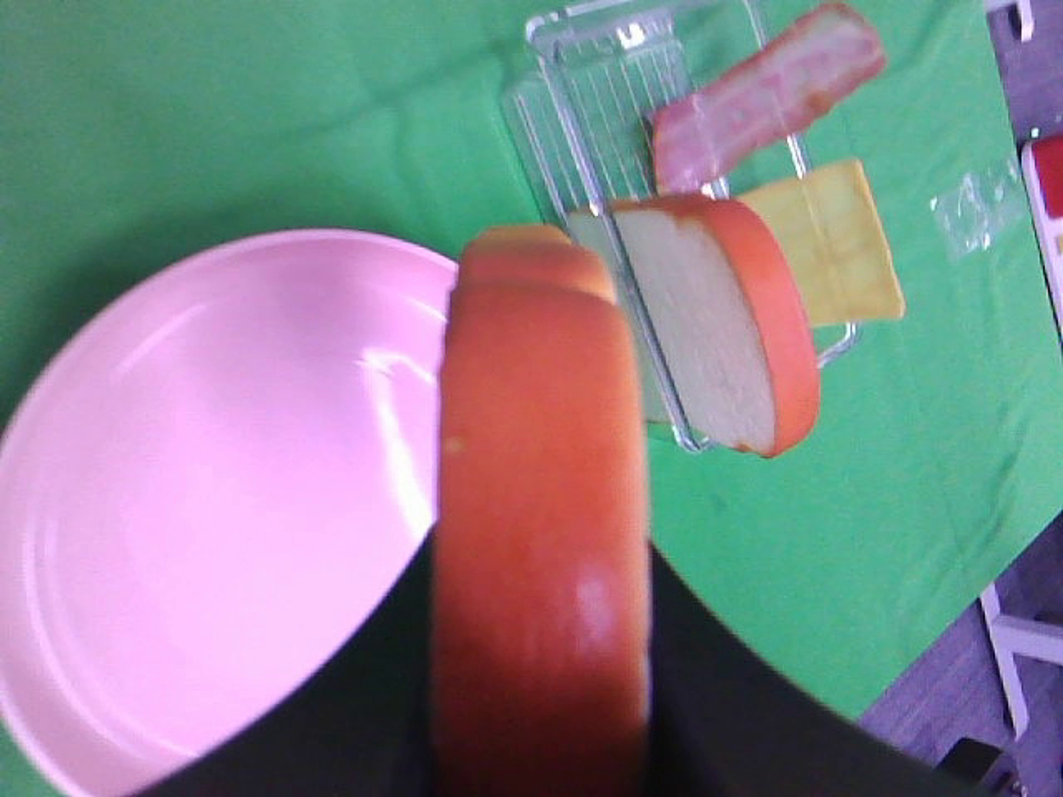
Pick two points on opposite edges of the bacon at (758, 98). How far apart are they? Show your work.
True size ≈ 4.2 cm
Edges: (737, 65), (784, 137)
Size in the image = √((784 − 737)² + (137 − 65)²) = 86 px
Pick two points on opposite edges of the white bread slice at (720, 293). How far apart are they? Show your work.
True size ≈ 9.6 cm
Edges: (683, 194), (780, 452)
Size in the image = √((780 − 683)² + (452 − 194)²) = 276 px
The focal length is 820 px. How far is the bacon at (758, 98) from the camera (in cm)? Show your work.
Distance from the camera = focal length × true size ÷ size in the image = 820 × 4.2 ÷ 86 = 40.0 cm
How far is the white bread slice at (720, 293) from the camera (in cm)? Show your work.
Distance from the camera = focal length × true size ÷ size in the image = 820 × 9.6 ÷ 276 = 28.5 cm
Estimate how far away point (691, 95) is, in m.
0.410
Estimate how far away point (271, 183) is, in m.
0.303
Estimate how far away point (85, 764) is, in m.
0.240
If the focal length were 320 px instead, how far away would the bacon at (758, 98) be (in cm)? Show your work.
Distance from the camera = focal length × true size ÷ size in the image = 320 × 4.2 ÷ 86 = 15.6 cm
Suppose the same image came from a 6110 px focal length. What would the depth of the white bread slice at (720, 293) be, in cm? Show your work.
Distance from the camera = focal length × true size ÷ size in the image = 6110 × 9.6 ÷ 276 = 212.5 cm
